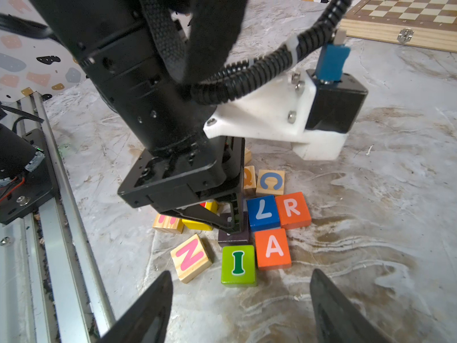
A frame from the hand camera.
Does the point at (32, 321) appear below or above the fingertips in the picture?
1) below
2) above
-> 1
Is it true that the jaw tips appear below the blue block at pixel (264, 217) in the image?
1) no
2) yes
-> 2
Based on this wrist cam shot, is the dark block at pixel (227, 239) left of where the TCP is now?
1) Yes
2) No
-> 1
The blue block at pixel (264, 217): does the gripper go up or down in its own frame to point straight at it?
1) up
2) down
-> 2
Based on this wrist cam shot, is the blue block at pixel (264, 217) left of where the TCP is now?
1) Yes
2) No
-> 2
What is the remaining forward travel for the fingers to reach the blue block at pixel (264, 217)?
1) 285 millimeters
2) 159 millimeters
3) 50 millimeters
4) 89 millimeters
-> 4
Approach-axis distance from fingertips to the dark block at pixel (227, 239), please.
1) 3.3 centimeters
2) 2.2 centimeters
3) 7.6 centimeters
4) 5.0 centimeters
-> 3
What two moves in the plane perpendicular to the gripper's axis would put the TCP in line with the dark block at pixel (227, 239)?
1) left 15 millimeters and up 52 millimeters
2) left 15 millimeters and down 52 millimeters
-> 2
